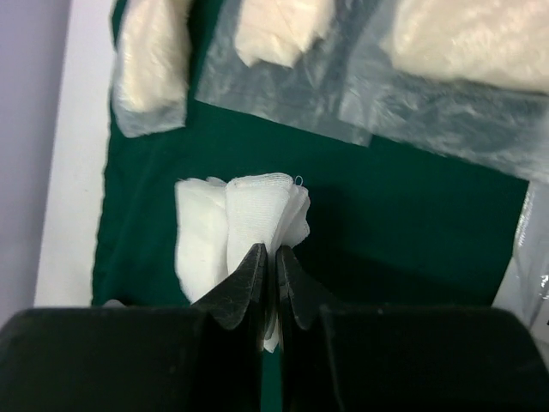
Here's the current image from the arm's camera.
Input: How far off is the spot at x=495, y=305 from whoever took this picture (inches)? A rough figure will do. Digits only.
Output: 5
Input: How far off is the spot at x=299, y=132 from whoever took this picture (inches)? A rough figure will do. Digits only.
Output: 7
Input: How far off is the spot at x=78, y=83 from whoever took this picture (inches)? A rough figure will do. Digits only.
Output: 16
